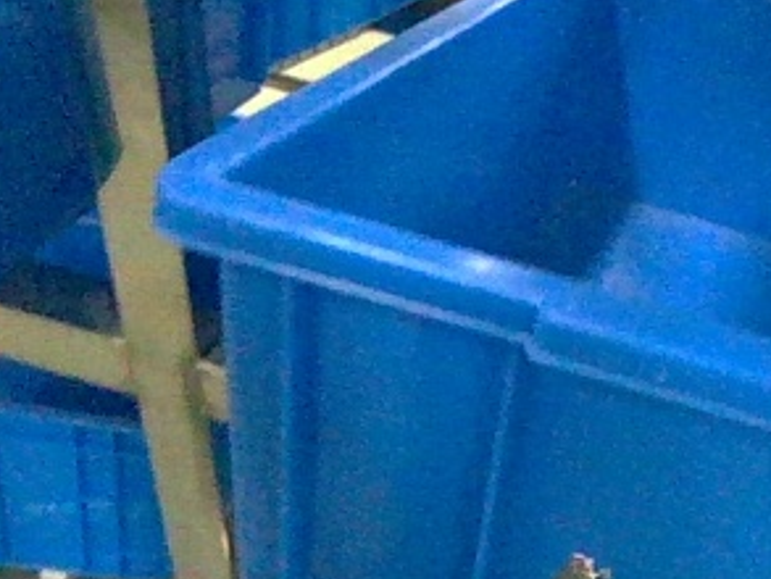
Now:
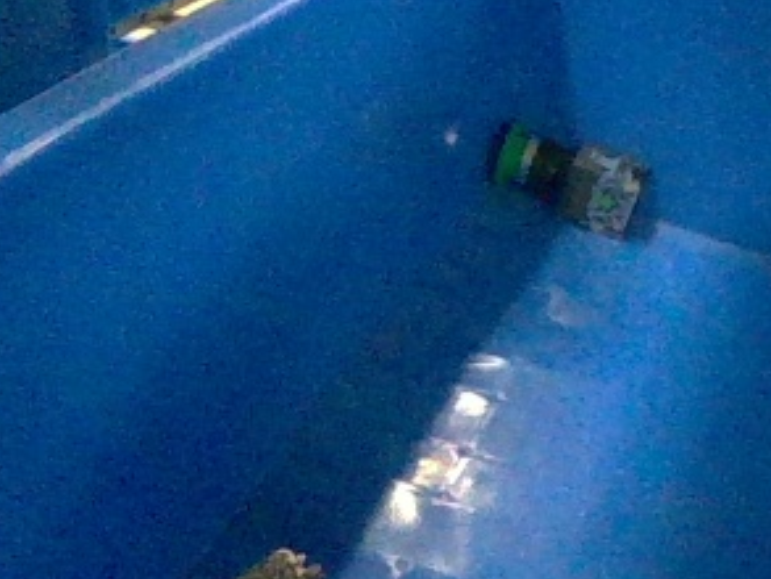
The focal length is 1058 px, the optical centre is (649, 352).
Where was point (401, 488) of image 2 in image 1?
hidden
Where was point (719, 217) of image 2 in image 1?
[739, 214]
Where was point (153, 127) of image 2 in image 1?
[422, 83]
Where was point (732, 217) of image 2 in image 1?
[750, 214]
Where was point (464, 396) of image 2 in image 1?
hidden
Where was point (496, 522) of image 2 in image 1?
hidden
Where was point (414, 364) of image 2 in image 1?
hidden
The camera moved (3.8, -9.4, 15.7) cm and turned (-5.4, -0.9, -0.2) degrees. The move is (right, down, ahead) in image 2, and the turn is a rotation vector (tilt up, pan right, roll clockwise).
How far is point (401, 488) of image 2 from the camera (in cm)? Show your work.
Same point in image 1: hidden, so can't triangulate
Estimated depth ≈ 40.0 cm
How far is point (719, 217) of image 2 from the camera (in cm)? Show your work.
Same point in image 1: (739, 214)
Lens distortion: small
With the camera's turn undone = (739, 214) rotated by (5.4, 0.9, 0.2) degrees = (758, 111)
Parallax in y = 111 - 217 = -106 px
Pixels from centre = 111 - 352 = -241 px
Depth = (focal length × move down - pixels from centre × move ahead) / parallax = (1058 × (-9.4) - (-241) × 15.7) / (-106) = (-9945.2 - (-3783.7)) / (-106) = -6161.5 / (-106) = 58.1 cm
